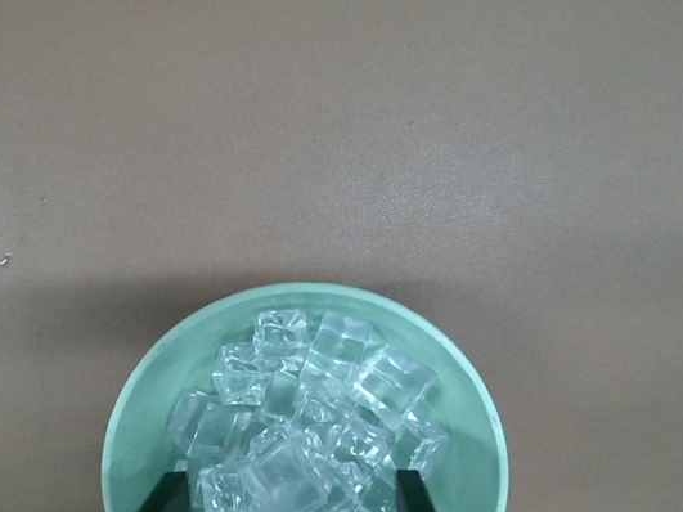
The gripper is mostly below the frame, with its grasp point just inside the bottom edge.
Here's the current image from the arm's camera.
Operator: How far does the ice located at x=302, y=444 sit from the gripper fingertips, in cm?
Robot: 2.3 centimetres.
